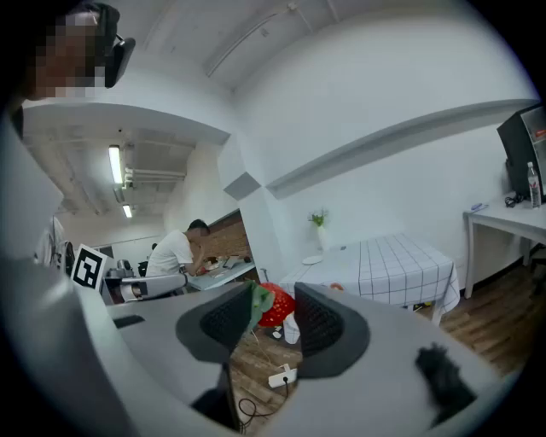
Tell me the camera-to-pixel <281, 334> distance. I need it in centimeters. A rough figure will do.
Around 106 cm.
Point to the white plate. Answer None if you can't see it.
<311, 259>
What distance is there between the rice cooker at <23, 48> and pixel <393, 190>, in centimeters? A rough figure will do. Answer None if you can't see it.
None
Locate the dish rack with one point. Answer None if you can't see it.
None
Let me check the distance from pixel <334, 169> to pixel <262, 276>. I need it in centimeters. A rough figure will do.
127 cm or so.
